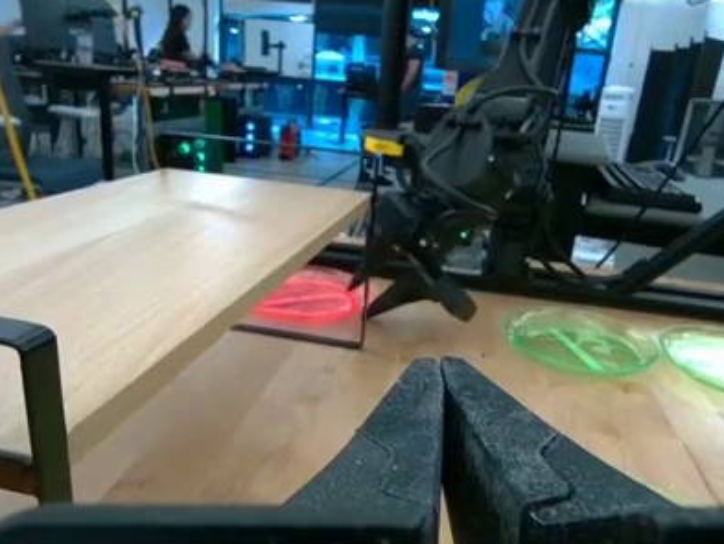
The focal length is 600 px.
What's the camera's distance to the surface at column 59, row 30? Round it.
~3.82 meters

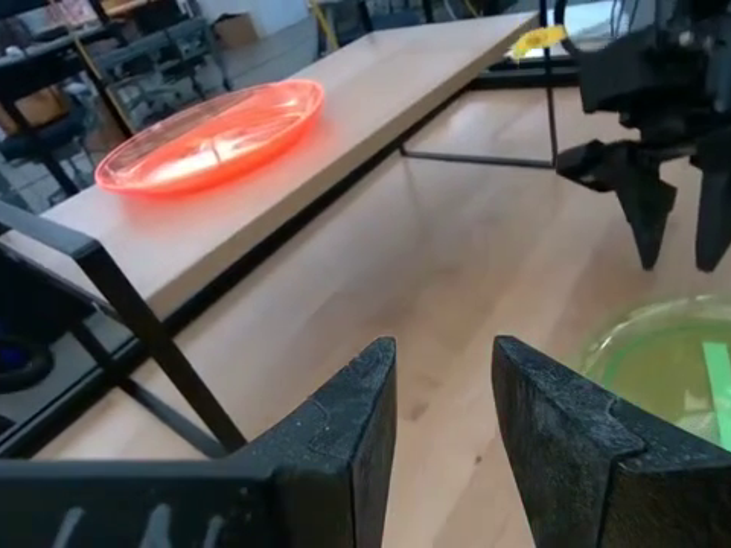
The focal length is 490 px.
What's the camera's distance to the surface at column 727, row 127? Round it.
~0.25 meters

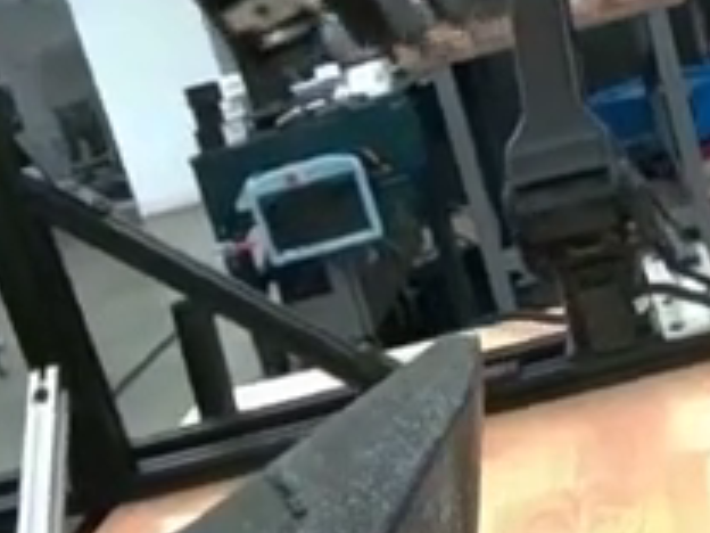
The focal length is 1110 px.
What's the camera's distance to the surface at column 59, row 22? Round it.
~5.09 meters

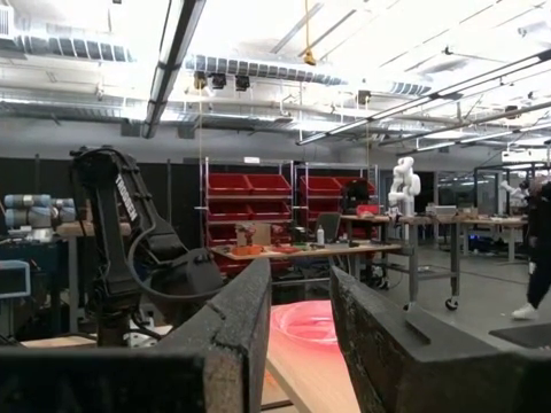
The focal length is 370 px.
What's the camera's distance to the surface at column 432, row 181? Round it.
~5.21 meters

